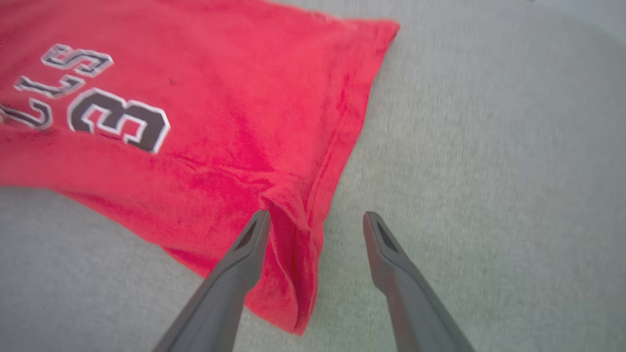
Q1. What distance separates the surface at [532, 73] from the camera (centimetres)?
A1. 20.4 centimetres.

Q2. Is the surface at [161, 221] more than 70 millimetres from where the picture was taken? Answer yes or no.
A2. Yes.

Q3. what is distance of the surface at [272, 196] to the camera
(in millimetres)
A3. 147 millimetres.

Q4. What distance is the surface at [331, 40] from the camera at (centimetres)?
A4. 19.2 centimetres.

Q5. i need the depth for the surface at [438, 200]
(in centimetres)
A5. 16.6 centimetres.

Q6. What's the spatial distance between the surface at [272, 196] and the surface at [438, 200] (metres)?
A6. 0.113 metres.

